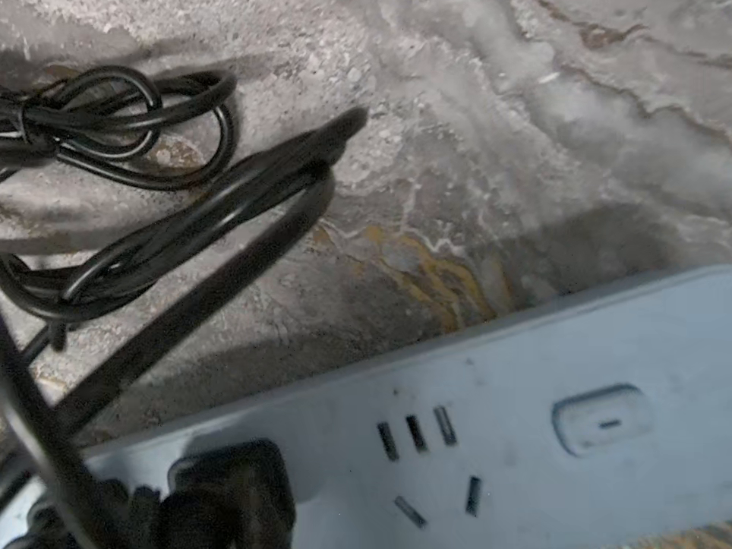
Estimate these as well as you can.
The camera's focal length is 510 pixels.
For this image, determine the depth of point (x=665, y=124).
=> I'd estimate 161 millimetres.
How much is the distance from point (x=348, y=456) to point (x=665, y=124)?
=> 115 millimetres
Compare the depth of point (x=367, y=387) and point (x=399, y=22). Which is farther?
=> Farther: point (x=399, y=22)
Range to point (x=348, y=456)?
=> 123 millimetres, roughly.
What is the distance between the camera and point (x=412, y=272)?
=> About 155 millimetres from the camera.
